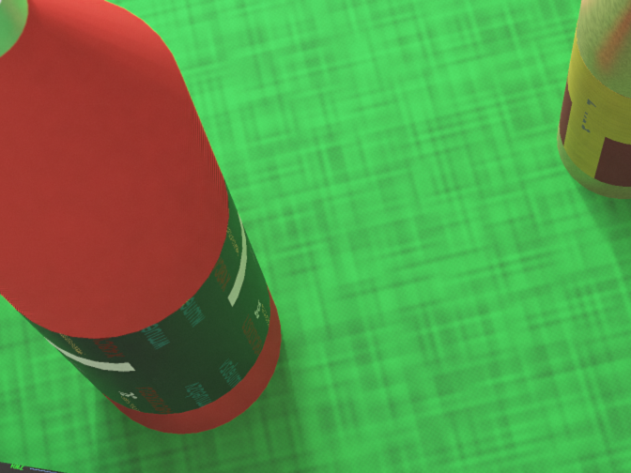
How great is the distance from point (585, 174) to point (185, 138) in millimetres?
270

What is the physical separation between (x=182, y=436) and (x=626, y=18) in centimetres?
26.5

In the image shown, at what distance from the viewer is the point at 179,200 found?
39.3cm

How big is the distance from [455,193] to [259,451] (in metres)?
0.151

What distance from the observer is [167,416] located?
0.556m

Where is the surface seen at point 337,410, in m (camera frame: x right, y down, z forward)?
(0.010, 0.078, 0.587)

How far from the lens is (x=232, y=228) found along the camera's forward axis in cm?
46.4

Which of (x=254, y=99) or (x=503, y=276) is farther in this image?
(x=254, y=99)

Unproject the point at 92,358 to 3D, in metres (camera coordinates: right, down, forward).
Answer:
(-0.080, 0.044, 0.472)

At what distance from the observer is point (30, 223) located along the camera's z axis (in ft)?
1.192

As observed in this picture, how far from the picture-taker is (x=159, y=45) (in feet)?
1.276

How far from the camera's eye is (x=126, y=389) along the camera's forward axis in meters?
0.515

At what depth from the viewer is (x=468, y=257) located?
60.6 centimetres

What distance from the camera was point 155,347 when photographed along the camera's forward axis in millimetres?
466

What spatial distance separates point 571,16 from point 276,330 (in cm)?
21.6
